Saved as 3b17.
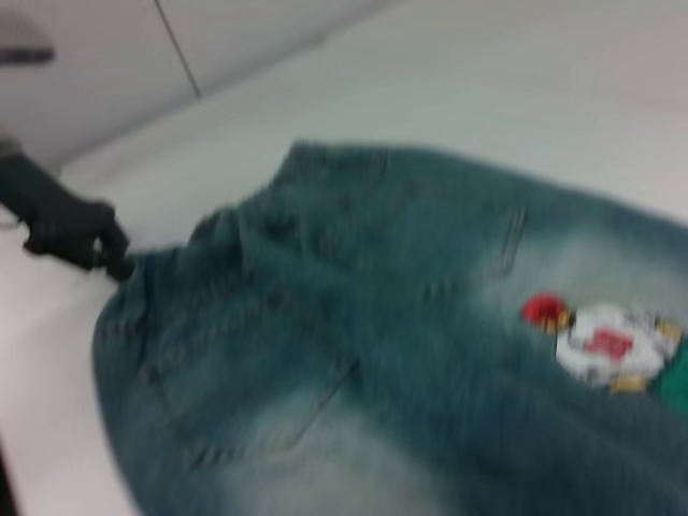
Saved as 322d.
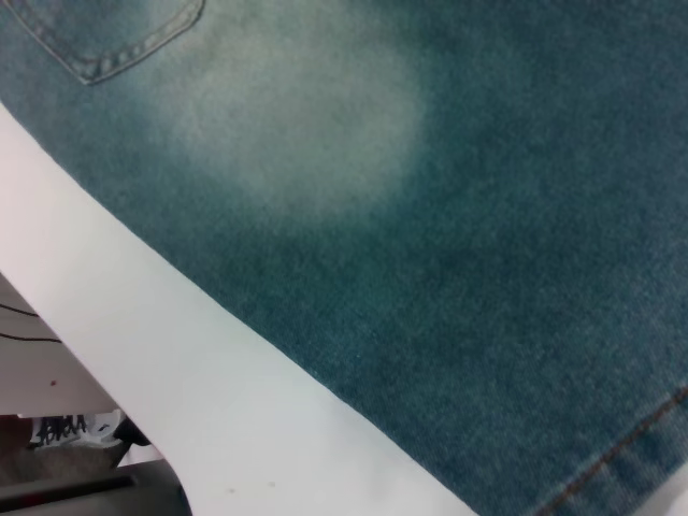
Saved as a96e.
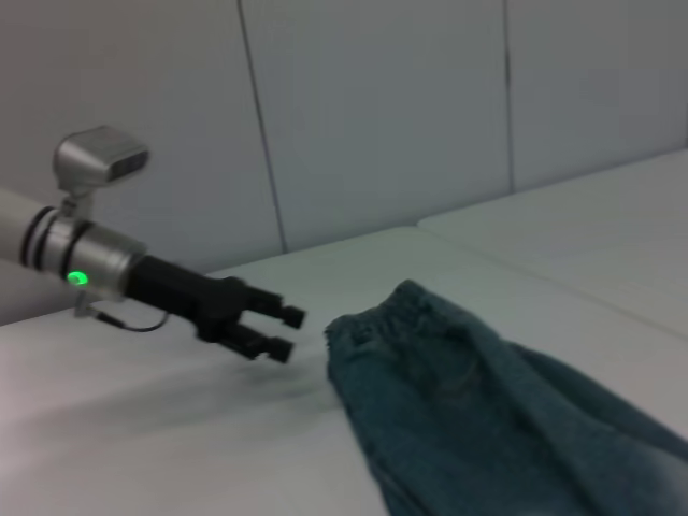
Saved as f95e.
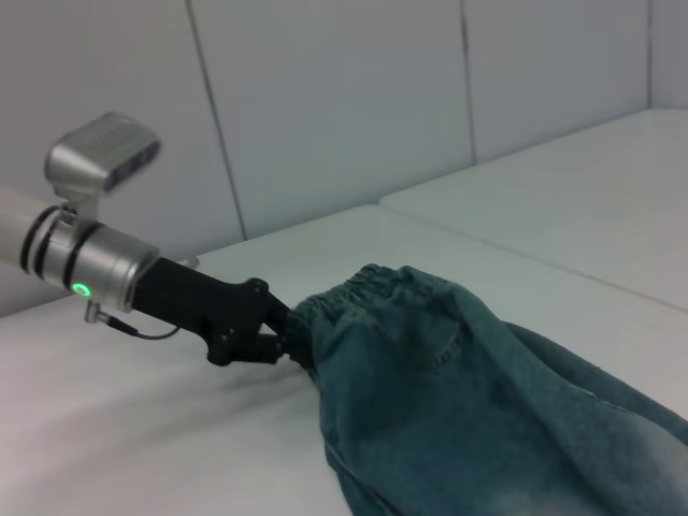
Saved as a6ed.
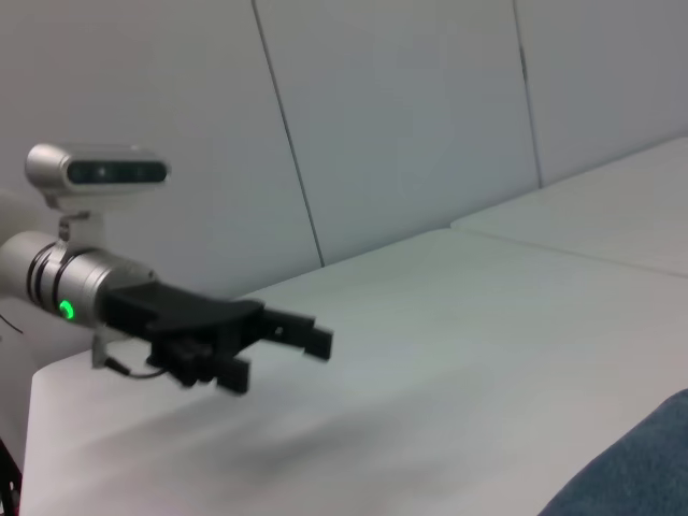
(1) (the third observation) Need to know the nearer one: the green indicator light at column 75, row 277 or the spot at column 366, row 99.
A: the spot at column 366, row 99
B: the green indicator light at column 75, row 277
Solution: B: the green indicator light at column 75, row 277
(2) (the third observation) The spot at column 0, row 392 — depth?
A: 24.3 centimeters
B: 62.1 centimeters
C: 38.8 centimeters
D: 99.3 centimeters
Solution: B: 62.1 centimeters
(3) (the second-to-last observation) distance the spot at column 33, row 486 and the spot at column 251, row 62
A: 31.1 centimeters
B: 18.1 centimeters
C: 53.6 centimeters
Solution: C: 53.6 centimeters
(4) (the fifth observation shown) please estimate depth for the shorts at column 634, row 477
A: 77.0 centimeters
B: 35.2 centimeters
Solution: B: 35.2 centimeters
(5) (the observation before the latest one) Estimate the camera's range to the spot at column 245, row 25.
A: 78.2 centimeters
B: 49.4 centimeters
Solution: A: 78.2 centimeters
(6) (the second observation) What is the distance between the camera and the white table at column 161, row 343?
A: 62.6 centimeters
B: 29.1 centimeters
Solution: B: 29.1 centimeters
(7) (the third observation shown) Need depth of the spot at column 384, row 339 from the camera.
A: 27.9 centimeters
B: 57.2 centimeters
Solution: B: 57.2 centimeters
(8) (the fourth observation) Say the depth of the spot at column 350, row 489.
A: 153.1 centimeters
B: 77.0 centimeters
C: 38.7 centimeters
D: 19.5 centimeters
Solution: C: 38.7 centimeters
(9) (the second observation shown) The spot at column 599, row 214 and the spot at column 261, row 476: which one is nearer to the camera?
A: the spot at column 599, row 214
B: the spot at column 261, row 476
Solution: A: the spot at column 599, row 214
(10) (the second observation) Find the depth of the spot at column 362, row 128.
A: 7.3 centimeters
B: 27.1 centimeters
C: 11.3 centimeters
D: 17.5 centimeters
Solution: B: 27.1 centimeters
